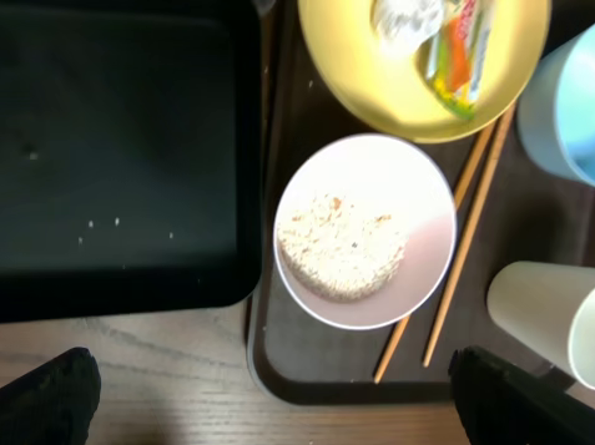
(1) If someone looks at this photo as it is, which side, right or left, should they search for the cup at pixel [591, 119]?
Solution: Right.
(2) Which way does the black tray at pixel [65, 116] travel if it's shoved inward, toward the photo's middle, left or right?
Solution: Right.
